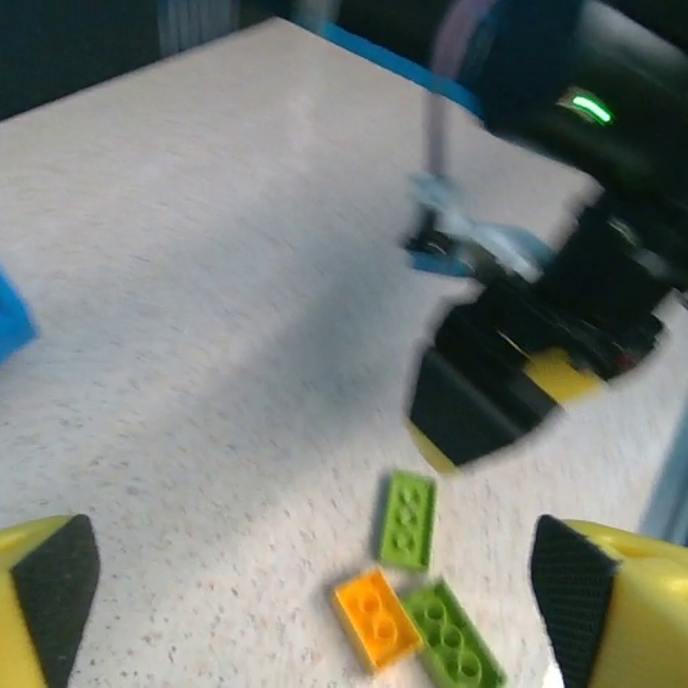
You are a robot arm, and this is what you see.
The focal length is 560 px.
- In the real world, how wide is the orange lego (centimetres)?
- 3.4 centimeters
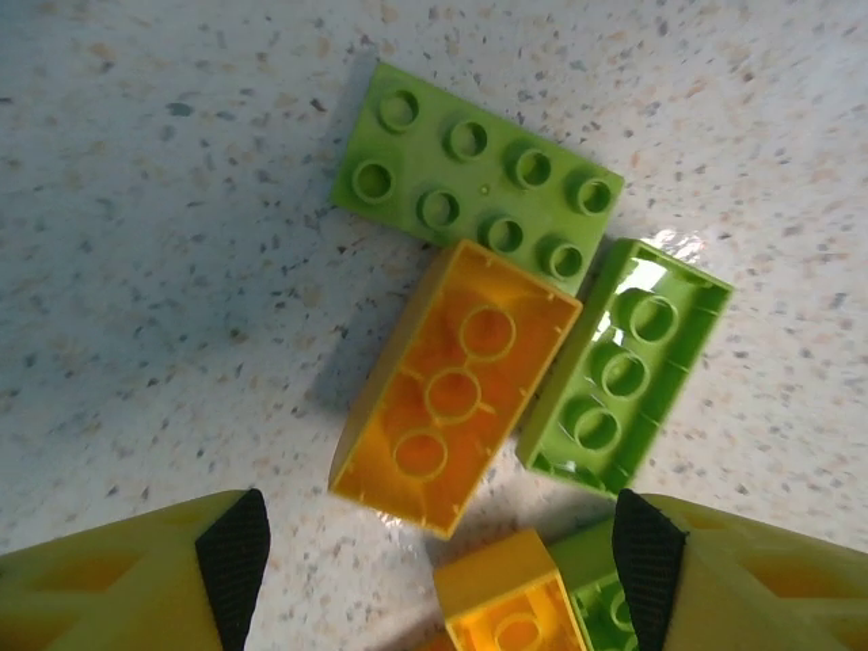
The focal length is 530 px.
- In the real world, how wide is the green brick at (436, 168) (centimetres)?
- 3.0 centimeters
